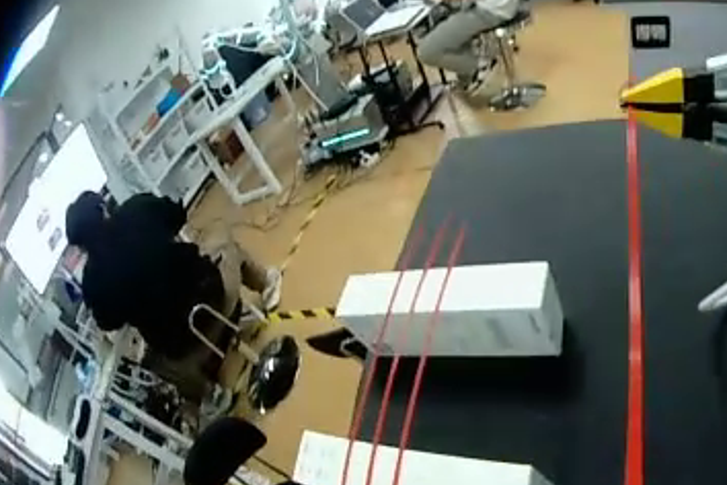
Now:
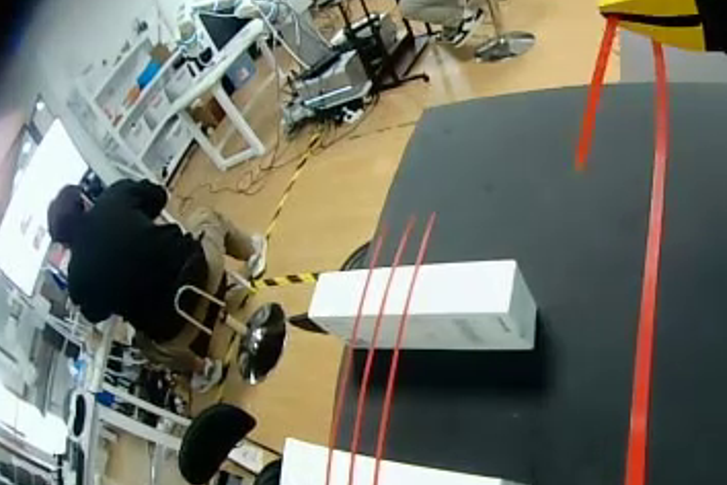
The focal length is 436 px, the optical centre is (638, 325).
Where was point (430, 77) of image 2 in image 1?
[445, 124]
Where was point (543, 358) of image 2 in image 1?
[569, 364]
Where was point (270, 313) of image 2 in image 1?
[282, 345]
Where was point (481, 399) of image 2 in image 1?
[507, 403]
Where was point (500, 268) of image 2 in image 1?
[532, 269]
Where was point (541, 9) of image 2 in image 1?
[552, 60]
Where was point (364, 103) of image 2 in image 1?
[380, 148]
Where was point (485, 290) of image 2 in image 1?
[517, 289]
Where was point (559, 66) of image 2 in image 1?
[573, 111]
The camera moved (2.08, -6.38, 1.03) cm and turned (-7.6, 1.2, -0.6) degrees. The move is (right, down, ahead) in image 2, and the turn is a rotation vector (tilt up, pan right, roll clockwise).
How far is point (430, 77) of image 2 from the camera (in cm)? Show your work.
Same point in image 1: (445, 124)
Lens distortion: too large to triangulate
Estimated depth ≈ 205.7 cm
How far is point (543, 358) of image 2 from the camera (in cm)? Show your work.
Same point in image 1: (569, 364)
Lens distortion: small
Without the rotation = (569, 364) rotated by (7.6, -1.2, 0.6) degrees = (560, 305)
Shift in y = 305 − 358 = -53 px
Pixels from centre = 305 − 325 = -20 px
Depth = (focal length × move down − pixels from centre × move ahead) ÷ shift = (436 × (-6.38) − (-20) × 1.03) ÷ (-53) = (-2781.68 − (-20.6)) ÷ (-53) = -2761.08 ÷ (-53) = 52.1 cm
